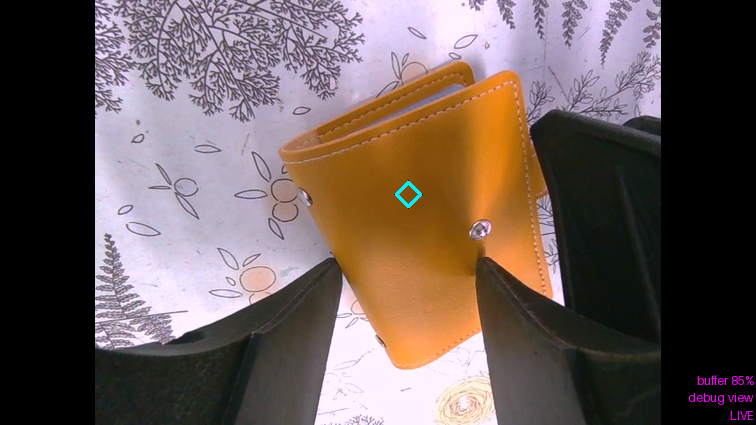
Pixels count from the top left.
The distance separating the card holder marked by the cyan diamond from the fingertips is 38 mm.
